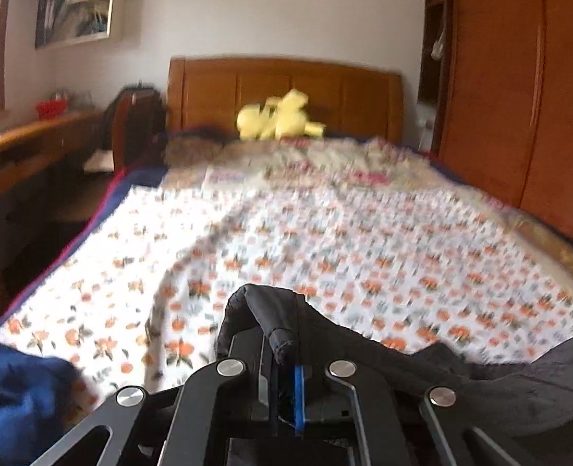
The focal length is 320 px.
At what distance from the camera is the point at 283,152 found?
157.9cm

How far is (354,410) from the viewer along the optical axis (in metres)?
0.06

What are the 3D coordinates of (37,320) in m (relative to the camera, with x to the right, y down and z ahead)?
(-0.463, 0.167, 0.449)

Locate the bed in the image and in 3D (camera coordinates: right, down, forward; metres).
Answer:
[340,238], at (0.143, 0.015, 0.840)

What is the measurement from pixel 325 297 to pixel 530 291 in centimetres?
51.4

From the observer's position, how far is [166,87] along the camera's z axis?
1.79m

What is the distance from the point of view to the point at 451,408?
0.193 ft

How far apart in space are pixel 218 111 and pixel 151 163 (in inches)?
25.76

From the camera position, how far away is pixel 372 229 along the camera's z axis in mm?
901

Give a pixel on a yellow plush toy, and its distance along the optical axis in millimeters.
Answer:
(278, 117), 1694 millimeters

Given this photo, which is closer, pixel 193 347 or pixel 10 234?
pixel 193 347

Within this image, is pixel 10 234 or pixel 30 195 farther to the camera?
pixel 30 195

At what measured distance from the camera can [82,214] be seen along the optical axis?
1.02m

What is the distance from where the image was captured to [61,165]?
1.28m

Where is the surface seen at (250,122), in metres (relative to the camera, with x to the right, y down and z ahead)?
(-0.199, -0.596, 1.664)

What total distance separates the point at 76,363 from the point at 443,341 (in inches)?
24.14

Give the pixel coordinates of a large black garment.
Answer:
[523, 384]

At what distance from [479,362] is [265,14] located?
2063mm

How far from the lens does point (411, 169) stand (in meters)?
1.53

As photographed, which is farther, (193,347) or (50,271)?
(50,271)
